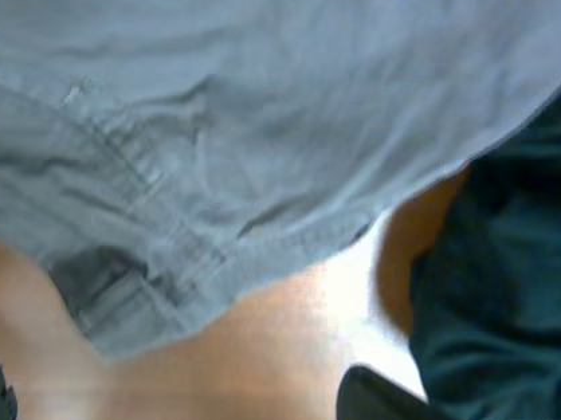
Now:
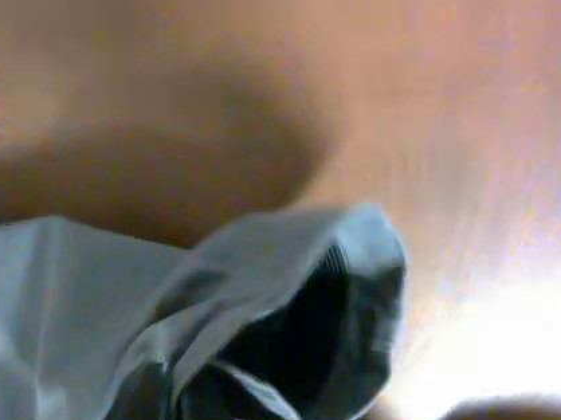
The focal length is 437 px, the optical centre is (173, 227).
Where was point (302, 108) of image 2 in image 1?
out of view
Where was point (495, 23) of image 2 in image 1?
out of view
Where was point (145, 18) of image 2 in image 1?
out of view
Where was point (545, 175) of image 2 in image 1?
out of view
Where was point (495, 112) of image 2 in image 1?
out of view
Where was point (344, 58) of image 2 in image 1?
out of view
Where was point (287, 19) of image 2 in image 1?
out of view
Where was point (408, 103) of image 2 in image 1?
out of view
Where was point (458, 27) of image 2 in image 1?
out of view
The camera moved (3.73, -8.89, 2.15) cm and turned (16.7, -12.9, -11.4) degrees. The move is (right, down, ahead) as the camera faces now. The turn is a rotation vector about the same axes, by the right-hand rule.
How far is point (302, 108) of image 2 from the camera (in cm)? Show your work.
In image 1: out of view, so can't triangulate
Estimated depth ≈ 17.9 cm
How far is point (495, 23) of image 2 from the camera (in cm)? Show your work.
In image 1: out of view, so can't triangulate
Estimated depth ≈ 15.1 cm
